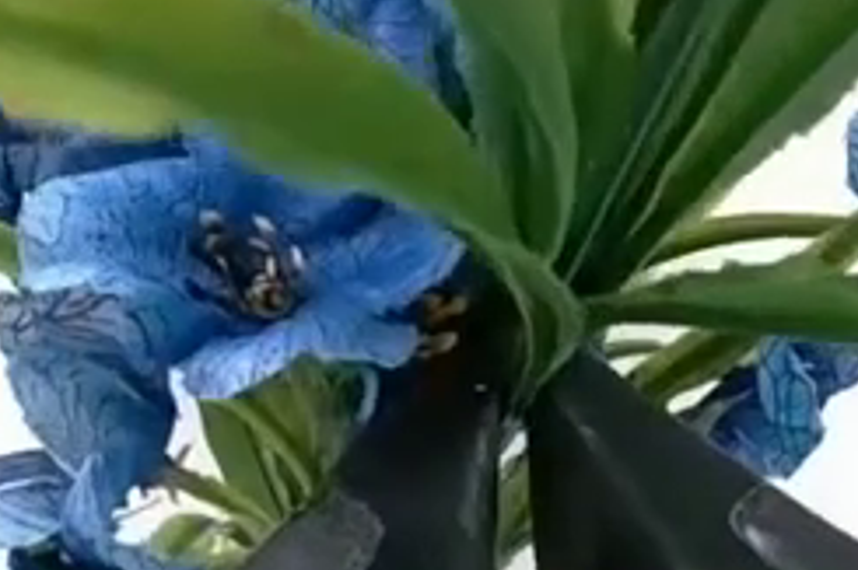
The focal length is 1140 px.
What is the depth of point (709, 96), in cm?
9.8
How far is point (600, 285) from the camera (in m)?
0.10
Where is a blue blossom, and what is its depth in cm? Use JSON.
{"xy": [260, 271], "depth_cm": 10.2}
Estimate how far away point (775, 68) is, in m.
0.10
